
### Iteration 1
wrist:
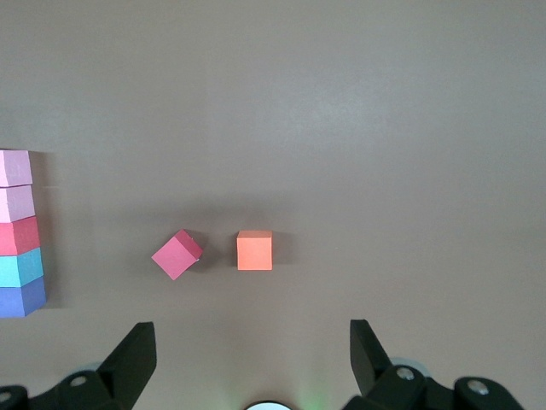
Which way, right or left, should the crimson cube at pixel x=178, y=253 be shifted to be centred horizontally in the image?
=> right
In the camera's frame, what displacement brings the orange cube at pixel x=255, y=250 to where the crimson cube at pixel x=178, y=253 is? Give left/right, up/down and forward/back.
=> 0.136 meters to the left, then 0.006 meters down, then 0.002 meters back

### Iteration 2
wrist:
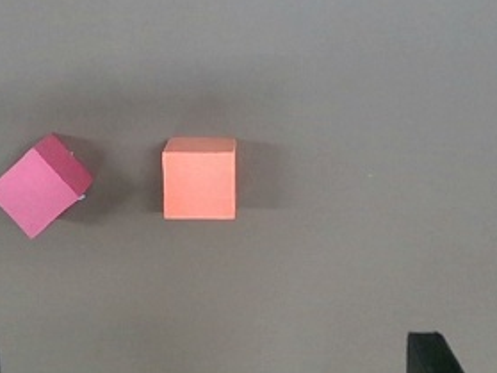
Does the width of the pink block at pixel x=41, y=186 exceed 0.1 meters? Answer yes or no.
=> no
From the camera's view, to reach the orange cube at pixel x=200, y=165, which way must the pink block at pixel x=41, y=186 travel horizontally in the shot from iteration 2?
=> right
